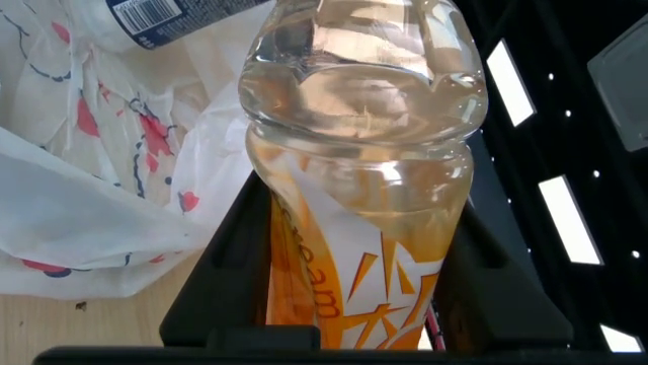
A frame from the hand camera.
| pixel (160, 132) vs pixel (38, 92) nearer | pixel (38, 92) |
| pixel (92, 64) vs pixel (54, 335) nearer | pixel (54, 335) |
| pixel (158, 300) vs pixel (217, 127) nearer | pixel (158, 300) |
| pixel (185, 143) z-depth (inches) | 12 |
